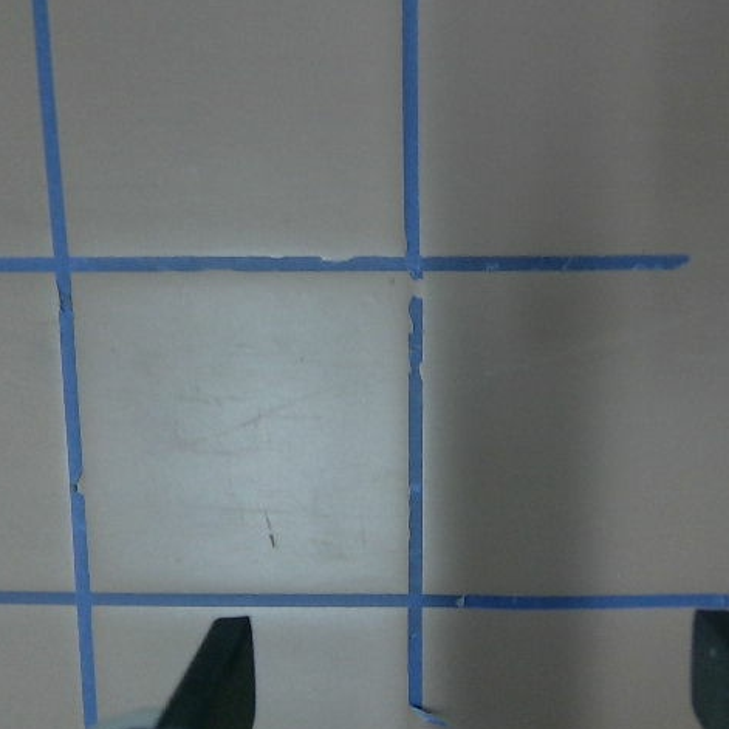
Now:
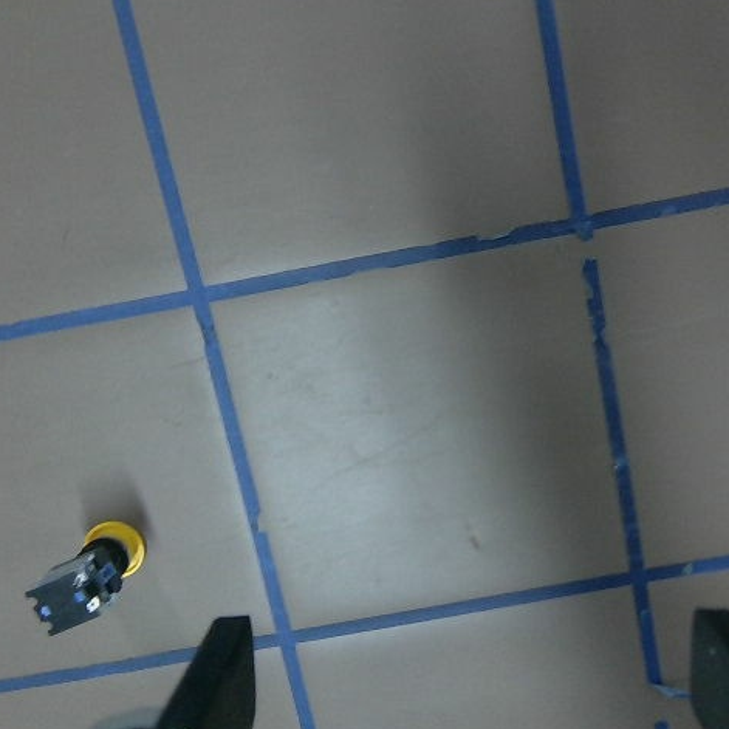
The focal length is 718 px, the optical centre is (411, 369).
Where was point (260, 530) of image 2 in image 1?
[79, 491]
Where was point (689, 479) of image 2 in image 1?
[478, 516]
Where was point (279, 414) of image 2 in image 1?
[115, 386]
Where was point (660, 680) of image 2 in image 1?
[420, 704]
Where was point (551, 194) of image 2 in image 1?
[391, 236]
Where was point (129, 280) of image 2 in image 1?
[2, 240]
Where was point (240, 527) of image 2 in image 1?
[60, 484]
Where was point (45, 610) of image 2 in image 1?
out of view
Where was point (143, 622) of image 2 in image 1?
out of view
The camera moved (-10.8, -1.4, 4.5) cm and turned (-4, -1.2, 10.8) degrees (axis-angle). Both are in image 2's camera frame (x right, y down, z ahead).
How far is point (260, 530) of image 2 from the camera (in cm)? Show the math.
In image 1: (79, 491)
Lens distortion: small
Corrected for the turn = (79, 491) rotated by (4, 1.2, -10.8) degrees = (124, 497)
Shift in x = 124 - 260 = -136 px
Pixels from centre = 124 - 411 = -287 px
Depth = (focal length × move right - pixels from centre × move ahead) / shift = (718 × (-10.8) - (-287) × 4.5) / (-136) = (-7754.4 - (-1291.5)) / (-136) = -6462.9 / (-136) = 47.5 cm
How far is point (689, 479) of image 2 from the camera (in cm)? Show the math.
In image 1: (478, 516)
Lens distortion: small
Corrected for the turn = (478, 516) rotated by (4, 1.2, -10.8) degrees = (514, 449)
Shift in x = 514 - 689 = -175 px
Pixels from centre = 514 - 411 = 103 px
Depth = (focal length × move right - pixels from centre × move ahead) / shift = (718 × (-10.8) - 103 × 4.5) / (-175) = (-7754.4 - 463.5) / (-175) = -8217.9 / (-175) = 47.0 cm
